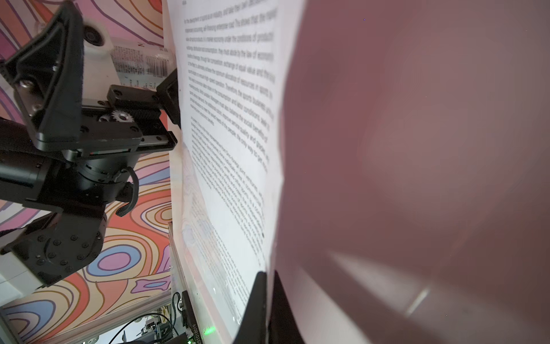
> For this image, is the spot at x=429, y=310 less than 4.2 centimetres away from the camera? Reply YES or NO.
NO.
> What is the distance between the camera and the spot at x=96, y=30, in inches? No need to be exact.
The spot at x=96, y=30 sits about 8 inches away.
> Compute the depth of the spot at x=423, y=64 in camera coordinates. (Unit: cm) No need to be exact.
Looks like 5 centimetres.
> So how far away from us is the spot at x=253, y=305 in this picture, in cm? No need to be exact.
It's about 7 centimetres away.
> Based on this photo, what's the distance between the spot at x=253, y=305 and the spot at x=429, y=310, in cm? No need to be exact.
I'd say 6 centimetres.
